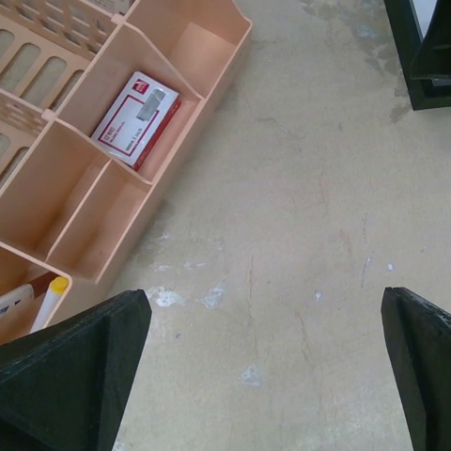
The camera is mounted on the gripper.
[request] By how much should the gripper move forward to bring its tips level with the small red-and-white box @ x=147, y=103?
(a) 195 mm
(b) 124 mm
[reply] (a)
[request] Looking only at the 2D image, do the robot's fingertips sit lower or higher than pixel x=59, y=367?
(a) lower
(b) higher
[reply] (b)
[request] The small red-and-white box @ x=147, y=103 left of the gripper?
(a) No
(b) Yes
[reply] (b)
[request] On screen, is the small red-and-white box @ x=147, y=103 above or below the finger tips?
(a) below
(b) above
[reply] (b)
